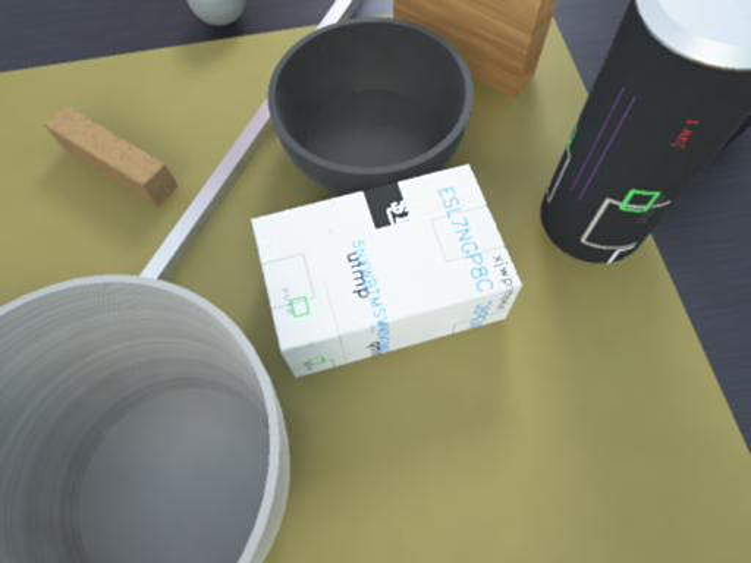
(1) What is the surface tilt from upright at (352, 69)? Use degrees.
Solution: 23
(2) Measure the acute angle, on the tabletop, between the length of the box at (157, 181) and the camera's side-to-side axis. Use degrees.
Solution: 33
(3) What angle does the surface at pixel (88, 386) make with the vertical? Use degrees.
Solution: 10
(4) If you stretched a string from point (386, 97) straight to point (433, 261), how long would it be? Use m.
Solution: 0.135
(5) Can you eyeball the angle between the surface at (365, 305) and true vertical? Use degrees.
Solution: 90
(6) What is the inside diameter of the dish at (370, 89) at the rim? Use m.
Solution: 0.096
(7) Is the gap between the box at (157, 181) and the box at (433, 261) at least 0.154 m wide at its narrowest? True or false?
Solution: false
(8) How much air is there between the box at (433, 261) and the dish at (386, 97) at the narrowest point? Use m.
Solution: 0.005
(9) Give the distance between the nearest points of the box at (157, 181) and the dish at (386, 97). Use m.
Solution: 0.060
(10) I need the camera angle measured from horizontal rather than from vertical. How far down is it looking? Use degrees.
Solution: 65
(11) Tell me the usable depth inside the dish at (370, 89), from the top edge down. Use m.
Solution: 0.038
